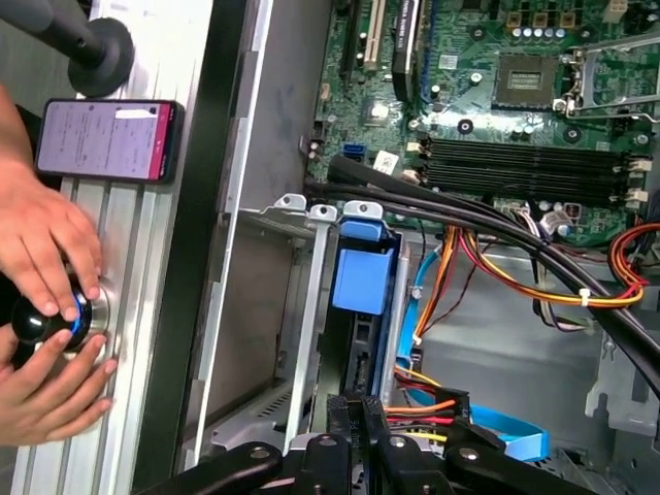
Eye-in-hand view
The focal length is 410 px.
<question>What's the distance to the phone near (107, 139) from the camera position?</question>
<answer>about 39.5 cm</answer>
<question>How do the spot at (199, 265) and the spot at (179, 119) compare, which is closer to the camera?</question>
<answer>the spot at (199, 265)</answer>
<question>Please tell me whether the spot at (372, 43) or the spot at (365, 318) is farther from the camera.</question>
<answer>the spot at (372, 43)</answer>
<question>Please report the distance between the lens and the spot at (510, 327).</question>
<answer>about 30.9 cm</answer>
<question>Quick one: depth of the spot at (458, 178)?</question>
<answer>about 30.3 cm</answer>
